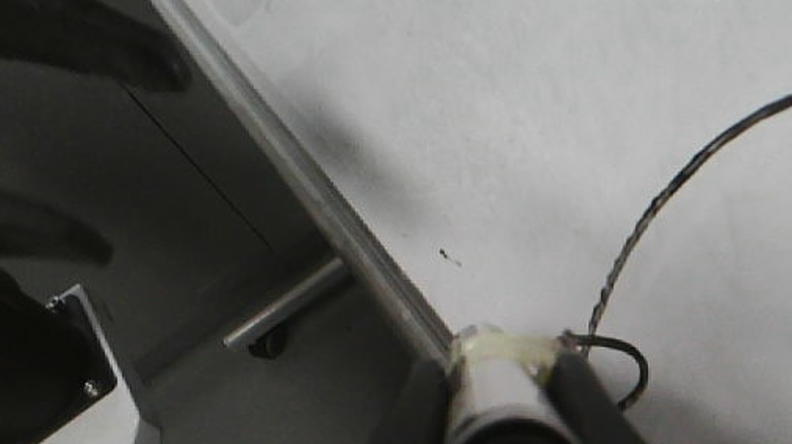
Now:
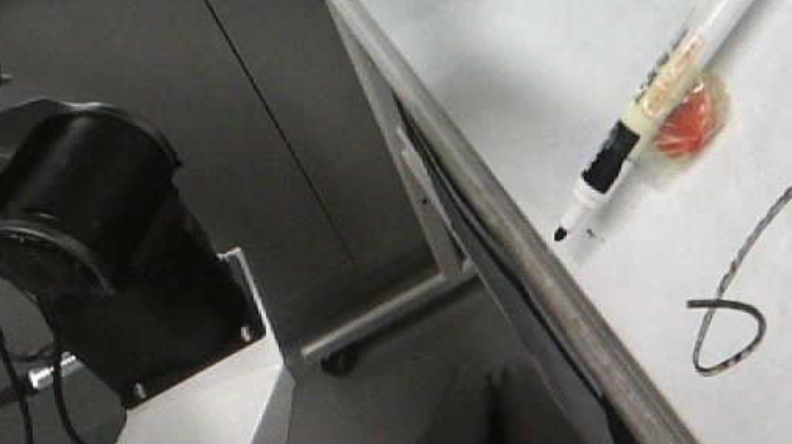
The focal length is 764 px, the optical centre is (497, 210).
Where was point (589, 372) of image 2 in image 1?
hidden
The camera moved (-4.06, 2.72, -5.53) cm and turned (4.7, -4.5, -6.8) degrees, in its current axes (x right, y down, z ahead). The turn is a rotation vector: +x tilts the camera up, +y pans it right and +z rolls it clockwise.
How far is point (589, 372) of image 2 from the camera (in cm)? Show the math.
Same point in image 1: hidden, so can't triangulate
Depth ≈ 31.7 cm
